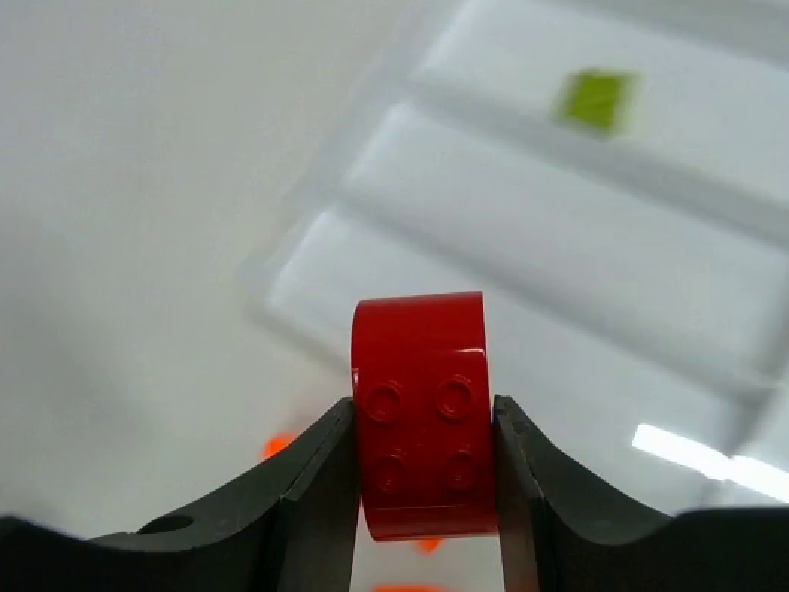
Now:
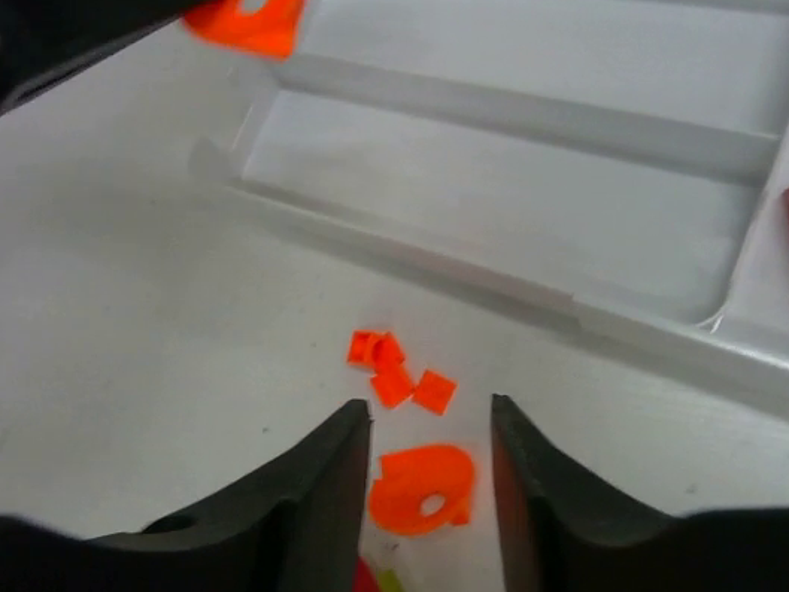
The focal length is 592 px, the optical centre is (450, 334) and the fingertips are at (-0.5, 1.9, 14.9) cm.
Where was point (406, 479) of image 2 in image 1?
out of view
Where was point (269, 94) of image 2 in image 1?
[311, 215]
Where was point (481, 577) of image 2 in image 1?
out of view
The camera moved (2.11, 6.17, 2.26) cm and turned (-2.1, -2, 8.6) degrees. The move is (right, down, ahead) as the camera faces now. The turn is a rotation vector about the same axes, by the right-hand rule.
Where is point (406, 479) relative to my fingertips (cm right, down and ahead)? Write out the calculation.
Match in image 1: out of view, so can't triangulate
Estimated depth ≈ 25.9 cm
Right of the camera = (x - centre x) · depth / focal length = (406 - 450) · 25.9 / 592 = -1.9 cm
Down from the camera = (y - centre y) · depth / focal length = (479 - 334) · 25.9 / 592 = 6.3 cm
From the fingertips = (right, down, depth) - fingertips = (-1.9, 6.3, 25.9) - (-0.5, 1.9, 14.9) = (-1.4, 4.4, 11.0) cm
If I closed now, would that point be between the fingertips? no
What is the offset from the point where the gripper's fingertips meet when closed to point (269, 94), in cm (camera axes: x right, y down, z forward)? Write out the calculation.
Match in image 1: (311, 215)
Lens distortion: small
Without the rotation = (311, 215) rotated by (2.1, 2, -8.6) degrees = (314, 214)
Shift in y = 214 - 94 = 120 px
Pixels from centre = 214 - 334 = -120 px
Depth = (focal length · move down - pixels from centre · move ahead) / shift = (592 · 6.17 - (-120) · 2.26) / 120 = (3652.64 - (-271.2)) / 120 = 3923.84 / 120 = 32.7 cm
Right of the camera ≈ -10.1 cm
Down from the camera ≈ -13.4 cm
From the fingertips = (right, down, depth) - fingertips = (-10.1, -13.4, 32.7) - (-0.5, 1.9, 14.9) = (-9.6, -15.3, 17.8) cm
If I closed now, would that point be between the fingertips? no
